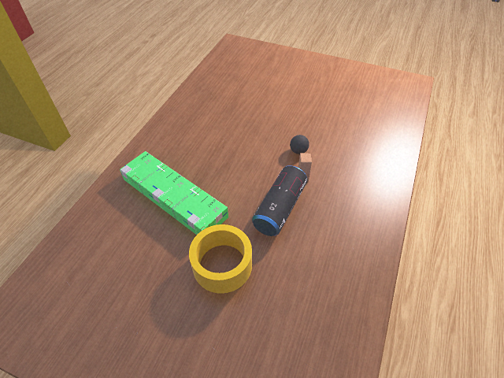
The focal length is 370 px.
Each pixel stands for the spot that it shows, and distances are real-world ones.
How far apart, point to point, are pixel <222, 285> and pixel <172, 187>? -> 21.7 cm
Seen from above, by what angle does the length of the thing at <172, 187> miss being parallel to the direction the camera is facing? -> 50 degrees
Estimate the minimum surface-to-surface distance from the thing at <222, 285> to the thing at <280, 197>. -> 3.5 cm
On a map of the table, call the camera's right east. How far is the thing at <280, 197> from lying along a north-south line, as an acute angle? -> 28 degrees
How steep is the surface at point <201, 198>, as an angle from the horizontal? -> 0 degrees
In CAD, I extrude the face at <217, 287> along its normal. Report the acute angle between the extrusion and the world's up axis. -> 90 degrees
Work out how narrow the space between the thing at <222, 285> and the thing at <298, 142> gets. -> 23.4 cm
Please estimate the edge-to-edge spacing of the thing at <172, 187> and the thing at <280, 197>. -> 4.9 cm
